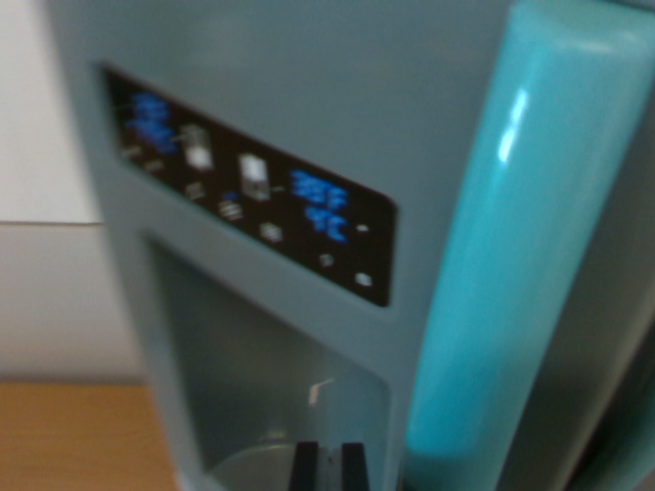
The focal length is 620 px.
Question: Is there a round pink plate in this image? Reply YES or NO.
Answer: NO

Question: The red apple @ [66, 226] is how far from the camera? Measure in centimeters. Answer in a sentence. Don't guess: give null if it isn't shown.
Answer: null

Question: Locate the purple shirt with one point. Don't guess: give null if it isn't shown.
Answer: null

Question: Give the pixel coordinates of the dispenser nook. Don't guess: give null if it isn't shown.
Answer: [256, 380]

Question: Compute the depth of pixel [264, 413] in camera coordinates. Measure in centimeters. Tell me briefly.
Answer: About 29.6cm.

